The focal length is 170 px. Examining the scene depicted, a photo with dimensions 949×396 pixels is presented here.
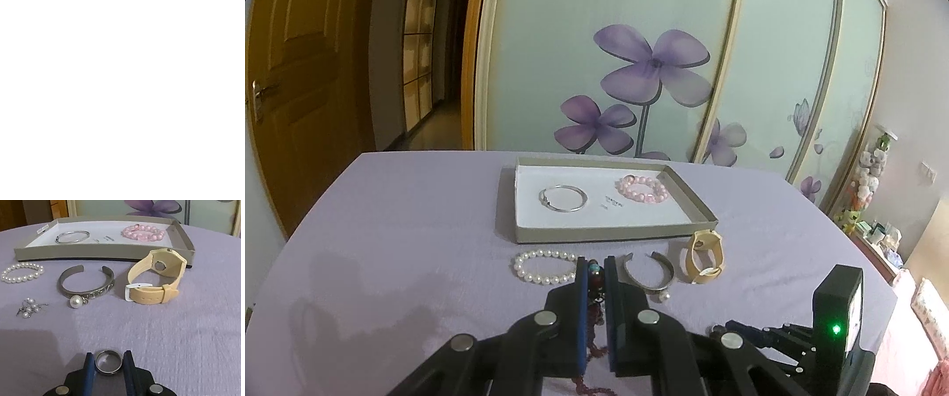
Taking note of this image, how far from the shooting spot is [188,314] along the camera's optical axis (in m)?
0.164

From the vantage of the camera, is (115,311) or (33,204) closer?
(115,311)

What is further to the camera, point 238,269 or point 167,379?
point 238,269

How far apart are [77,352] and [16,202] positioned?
198.2cm

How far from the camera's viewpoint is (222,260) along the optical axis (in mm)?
266

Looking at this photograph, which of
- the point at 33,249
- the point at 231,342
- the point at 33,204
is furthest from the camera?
the point at 33,204

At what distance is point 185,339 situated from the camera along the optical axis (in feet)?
0.459

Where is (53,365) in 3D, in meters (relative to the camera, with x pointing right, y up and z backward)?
(-0.053, -0.053, -0.120)

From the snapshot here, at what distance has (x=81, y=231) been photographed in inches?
13.84

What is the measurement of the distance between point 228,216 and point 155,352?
0.843 meters

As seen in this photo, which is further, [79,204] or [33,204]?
[33,204]

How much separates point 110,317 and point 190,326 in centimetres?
7.9

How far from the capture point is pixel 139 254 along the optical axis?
0.760ft

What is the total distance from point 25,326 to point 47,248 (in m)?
0.140

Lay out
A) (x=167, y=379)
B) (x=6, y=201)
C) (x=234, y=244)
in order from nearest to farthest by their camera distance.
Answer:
(x=167, y=379)
(x=234, y=244)
(x=6, y=201)

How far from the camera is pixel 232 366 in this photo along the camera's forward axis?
116mm

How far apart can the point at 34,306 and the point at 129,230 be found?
260 mm

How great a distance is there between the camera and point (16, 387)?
0.101 m

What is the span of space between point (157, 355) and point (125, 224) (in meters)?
0.334

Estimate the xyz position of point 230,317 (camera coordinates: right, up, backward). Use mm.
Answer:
(123, -18, -160)

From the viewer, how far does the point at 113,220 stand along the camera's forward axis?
14.98 inches

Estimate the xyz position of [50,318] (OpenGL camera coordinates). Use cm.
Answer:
(-7.0, -1.9, -16.0)

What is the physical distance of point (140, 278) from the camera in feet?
0.692
